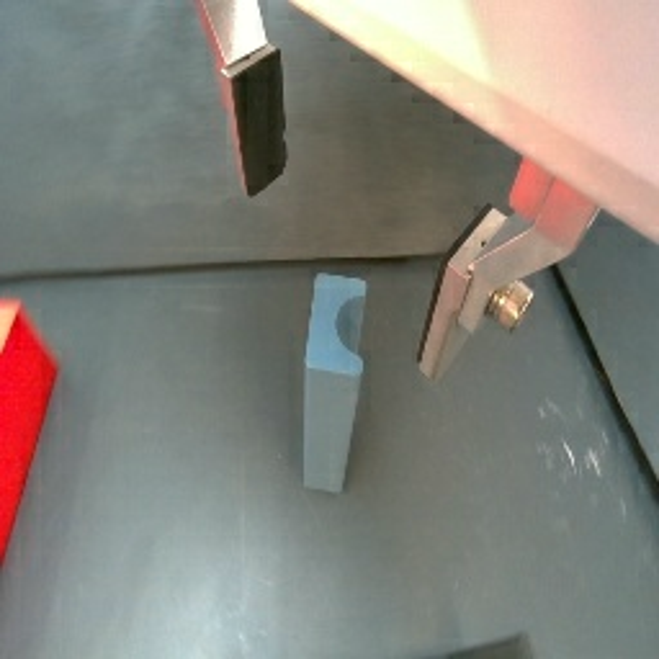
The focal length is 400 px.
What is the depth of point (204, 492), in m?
0.23
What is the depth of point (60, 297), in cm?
29.6
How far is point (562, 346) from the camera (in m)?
0.29
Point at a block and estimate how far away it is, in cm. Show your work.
Pixel: (333, 374)
Endpoints: (304, 381), (358, 385)
Span in the image = √((358 − 304)² + (385 − 381)²) = 54 px
Physical span ≈ 2.2 cm
Distance from the camera = focal length × physical span / span in the image = 400 × 2.2 / 54 = 16.3 cm
